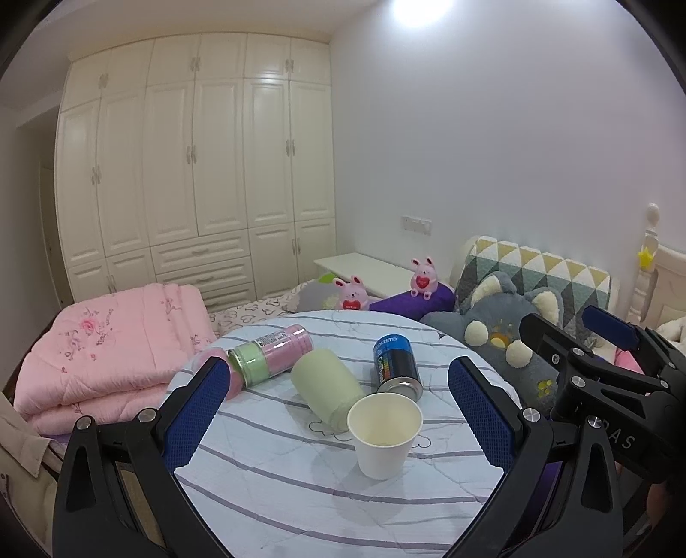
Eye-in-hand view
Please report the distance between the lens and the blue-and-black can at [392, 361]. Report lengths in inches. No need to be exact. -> 14 in
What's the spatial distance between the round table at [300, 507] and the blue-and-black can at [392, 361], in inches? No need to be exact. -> 9 in
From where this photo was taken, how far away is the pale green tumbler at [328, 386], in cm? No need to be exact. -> 31 cm
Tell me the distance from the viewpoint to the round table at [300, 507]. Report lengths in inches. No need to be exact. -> 8 in
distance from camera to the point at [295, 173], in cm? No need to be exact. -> 199 cm
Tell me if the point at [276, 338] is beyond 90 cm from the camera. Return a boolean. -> false
